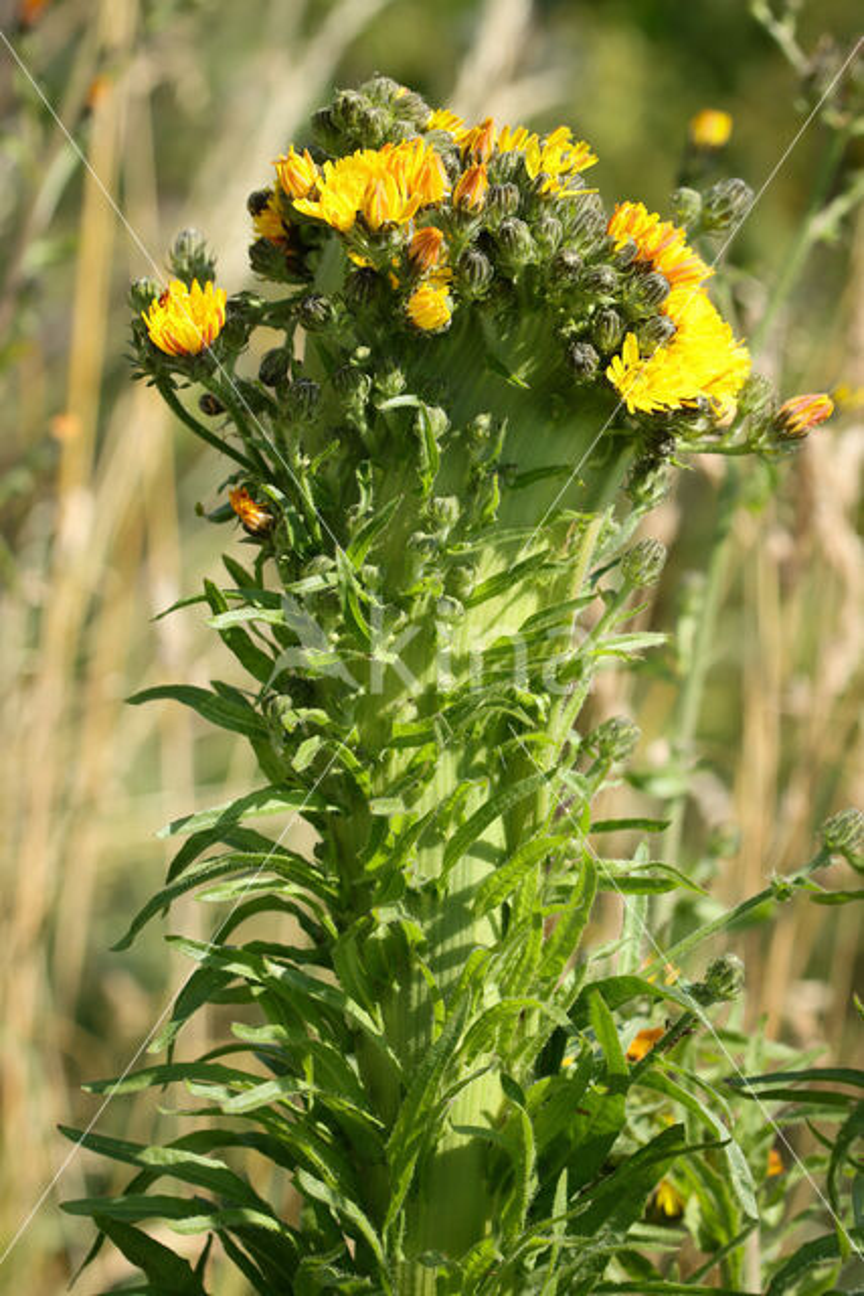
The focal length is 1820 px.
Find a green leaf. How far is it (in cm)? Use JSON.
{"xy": [249, 808], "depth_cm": 49.2}
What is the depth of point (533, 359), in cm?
50.7
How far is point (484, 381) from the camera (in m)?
0.515
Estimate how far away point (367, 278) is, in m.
0.497
